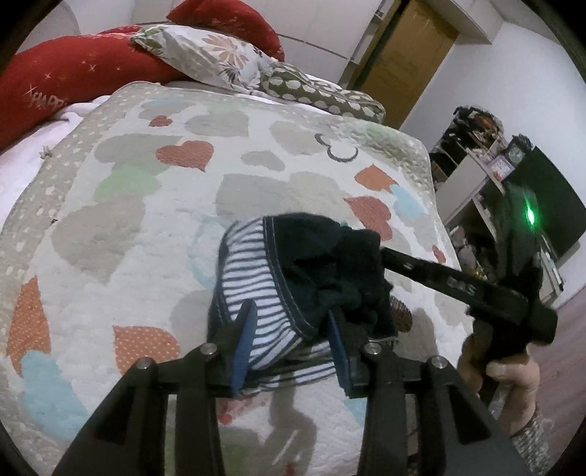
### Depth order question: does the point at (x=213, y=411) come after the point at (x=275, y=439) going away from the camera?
No.

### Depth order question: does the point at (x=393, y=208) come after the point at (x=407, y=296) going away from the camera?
Yes.

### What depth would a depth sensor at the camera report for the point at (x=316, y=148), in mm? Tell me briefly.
The distance between the lens and the point at (x=316, y=148) is 421mm.

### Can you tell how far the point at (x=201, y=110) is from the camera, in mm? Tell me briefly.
The point at (x=201, y=110) is at a depth of 371mm.

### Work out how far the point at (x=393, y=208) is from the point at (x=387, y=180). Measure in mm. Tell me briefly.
The distance separating the point at (x=393, y=208) and the point at (x=387, y=180) is roughly 87mm.

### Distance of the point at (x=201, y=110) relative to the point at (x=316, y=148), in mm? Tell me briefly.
The direct distance between the point at (x=316, y=148) and the point at (x=201, y=110) works out to 250mm.

